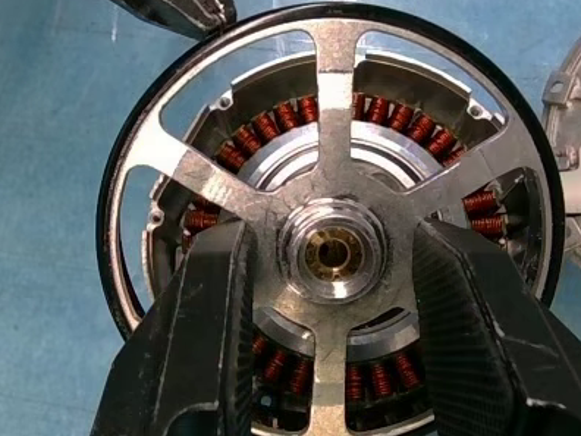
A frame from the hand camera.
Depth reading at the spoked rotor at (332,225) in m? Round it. ~0.10 metres
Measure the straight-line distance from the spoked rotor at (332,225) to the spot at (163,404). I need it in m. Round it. ~0.05 metres
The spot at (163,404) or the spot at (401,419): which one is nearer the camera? the spot at (163,404)
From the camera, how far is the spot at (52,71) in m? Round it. ~0.20 metres
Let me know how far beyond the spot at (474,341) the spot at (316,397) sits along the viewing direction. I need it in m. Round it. ~0.03 metres
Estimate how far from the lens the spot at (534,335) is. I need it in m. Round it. ~0.07 metres
